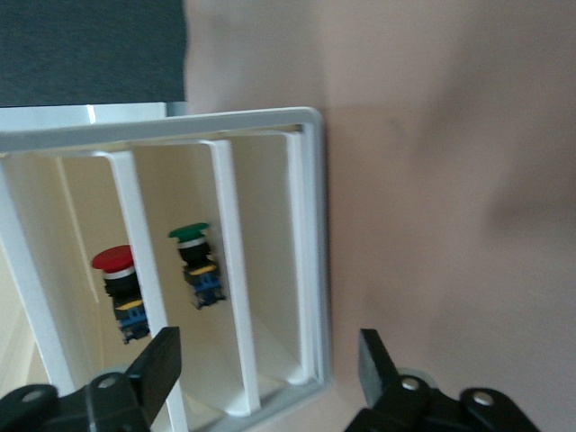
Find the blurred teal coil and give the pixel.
Can't see any blurred teal coil

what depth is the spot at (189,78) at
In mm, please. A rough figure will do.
609 millimeters

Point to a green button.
(197,264)

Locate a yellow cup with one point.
Yellow cup not visible

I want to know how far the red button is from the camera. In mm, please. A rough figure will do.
299 millimeters

